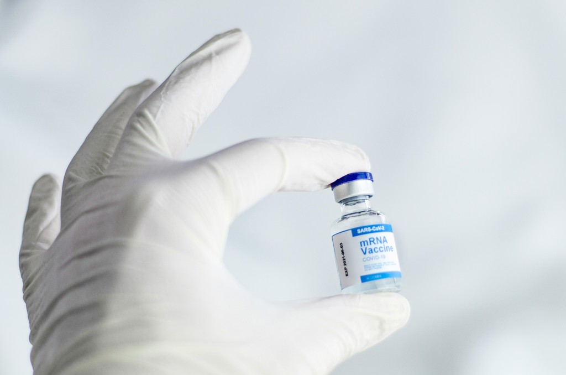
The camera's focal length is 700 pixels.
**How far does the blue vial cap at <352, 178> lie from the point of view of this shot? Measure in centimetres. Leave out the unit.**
24.4

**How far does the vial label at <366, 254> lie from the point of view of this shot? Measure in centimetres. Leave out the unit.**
23.3

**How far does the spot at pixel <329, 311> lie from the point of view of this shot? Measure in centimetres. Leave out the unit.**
22.6

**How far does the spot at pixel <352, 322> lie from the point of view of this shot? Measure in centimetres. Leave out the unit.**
23.0

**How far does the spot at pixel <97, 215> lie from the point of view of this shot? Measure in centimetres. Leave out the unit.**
21.9

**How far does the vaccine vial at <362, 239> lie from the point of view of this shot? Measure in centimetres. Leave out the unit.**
23.3

